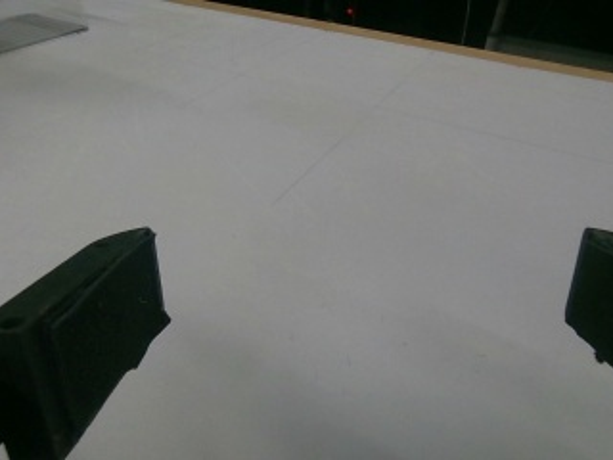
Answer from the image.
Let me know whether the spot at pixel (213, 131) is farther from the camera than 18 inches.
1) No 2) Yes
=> 1
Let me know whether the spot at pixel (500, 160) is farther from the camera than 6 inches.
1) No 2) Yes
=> 2
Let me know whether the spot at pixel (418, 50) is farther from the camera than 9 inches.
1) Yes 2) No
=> 1
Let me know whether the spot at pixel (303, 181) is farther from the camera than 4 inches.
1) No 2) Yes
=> 2
